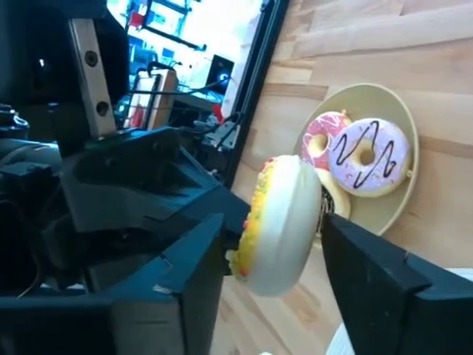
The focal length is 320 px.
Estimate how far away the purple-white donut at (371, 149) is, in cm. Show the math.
Real span: about 8.0 cm
Edges: (341, 186), (399, 128)
Span in the image = sqrt((399 - 341)^2 + (186 - 128)^2) = 82 px
Distance from the camera = focal length * real span / span in the image = 320 * 8.0 / 82 = 31.2 cm
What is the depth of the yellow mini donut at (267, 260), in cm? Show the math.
Real span: about 4.3 cm
Edges: (253, 291), (304, 163)
Span in the image = sqrt((304 - 253)^2 + (291 - 163)^2) = 138 px
Distance from the camera = focal length * real span / span in the image = 320 * 4.3 / 138 = 10.0 cm
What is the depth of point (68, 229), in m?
0.138
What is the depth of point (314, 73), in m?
0.496
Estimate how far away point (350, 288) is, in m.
0.085
